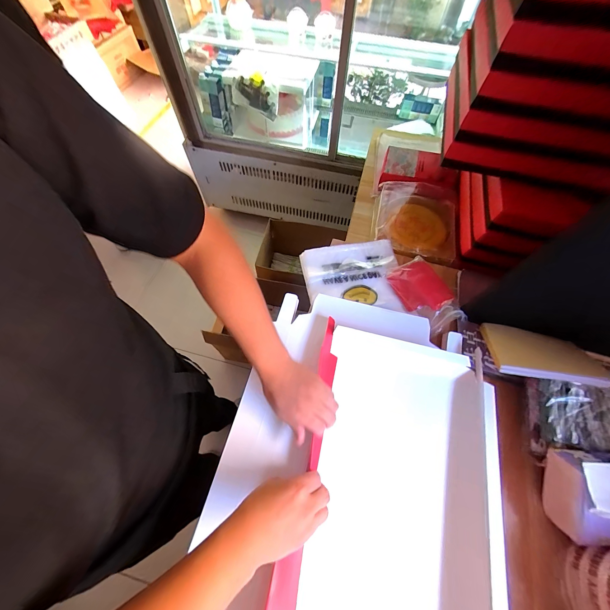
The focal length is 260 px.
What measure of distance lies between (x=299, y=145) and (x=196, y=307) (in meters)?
0.885

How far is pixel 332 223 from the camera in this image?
57.50 inches

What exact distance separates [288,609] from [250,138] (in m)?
1.506

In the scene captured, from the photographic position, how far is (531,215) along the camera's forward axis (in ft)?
1.541

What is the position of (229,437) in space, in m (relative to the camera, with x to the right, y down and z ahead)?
(-0.113, 0.197, 0.384)

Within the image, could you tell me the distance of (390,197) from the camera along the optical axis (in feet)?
2.179

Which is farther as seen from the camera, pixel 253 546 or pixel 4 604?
pixel 253 546

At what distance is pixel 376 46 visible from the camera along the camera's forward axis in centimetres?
92.4

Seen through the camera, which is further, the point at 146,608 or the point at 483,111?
the point at 483,111

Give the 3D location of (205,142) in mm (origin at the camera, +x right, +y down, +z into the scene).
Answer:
(-463, -755, 1200)

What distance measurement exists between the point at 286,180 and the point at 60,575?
4.479ft

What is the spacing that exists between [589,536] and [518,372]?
198mm

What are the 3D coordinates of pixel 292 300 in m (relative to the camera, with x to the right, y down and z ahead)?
(-0.024, -0.008, 0.504)

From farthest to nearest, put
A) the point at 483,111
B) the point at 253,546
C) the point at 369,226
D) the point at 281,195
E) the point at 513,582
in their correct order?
the point at 281,195, the point at 369,226, the point at 483,111, the point at 513,582, the point at 253,546

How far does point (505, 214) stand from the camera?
0.479m

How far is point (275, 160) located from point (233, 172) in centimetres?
28.2

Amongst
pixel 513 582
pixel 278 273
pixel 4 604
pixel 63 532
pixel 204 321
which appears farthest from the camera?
pixel 278 273

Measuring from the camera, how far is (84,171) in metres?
0.181

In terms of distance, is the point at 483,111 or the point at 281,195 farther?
the point at 281,195

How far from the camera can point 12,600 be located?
180mm

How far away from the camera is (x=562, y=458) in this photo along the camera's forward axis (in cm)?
34.4

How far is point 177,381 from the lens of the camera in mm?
370

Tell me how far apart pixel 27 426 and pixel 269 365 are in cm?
23.3
